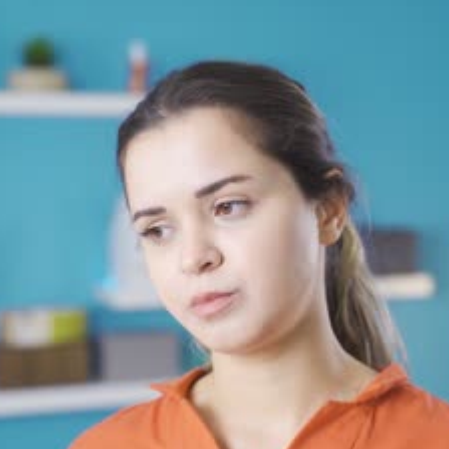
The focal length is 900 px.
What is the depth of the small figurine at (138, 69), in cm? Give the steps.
Opposite edges: (137, 38), (138, 94)
True span ≈ 13.9 cm
Span in pixels = sqrt((138 - 137)^2 + (94 - 38)^2) = 56 px
Distance from the camera = focal length * true span / span in pixels = 900 * 13.9 / 56 = 223.4 cm
